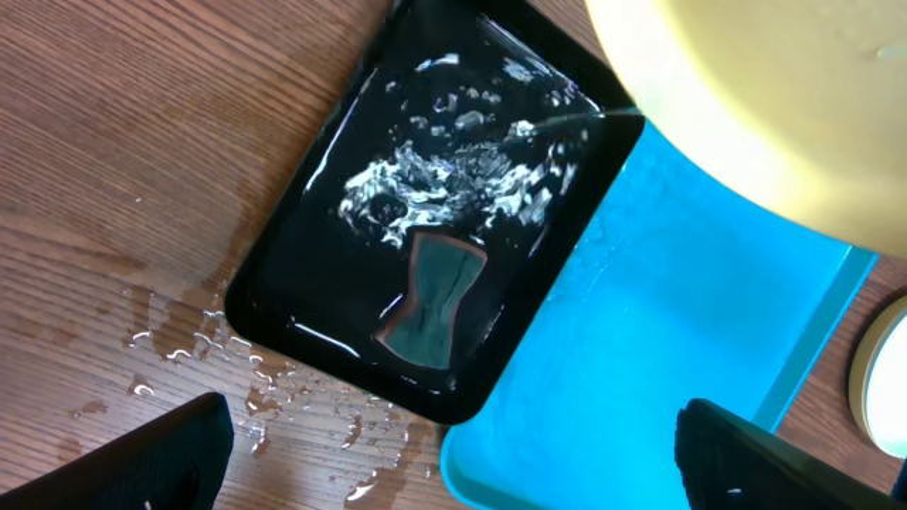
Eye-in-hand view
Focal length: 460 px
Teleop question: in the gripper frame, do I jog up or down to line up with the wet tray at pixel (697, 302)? down
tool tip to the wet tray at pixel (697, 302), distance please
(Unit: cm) 37 cm
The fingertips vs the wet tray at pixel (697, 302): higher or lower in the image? lower
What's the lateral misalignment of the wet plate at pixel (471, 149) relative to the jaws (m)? right: 0.01 m
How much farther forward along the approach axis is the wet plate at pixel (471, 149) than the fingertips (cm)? 26 cm
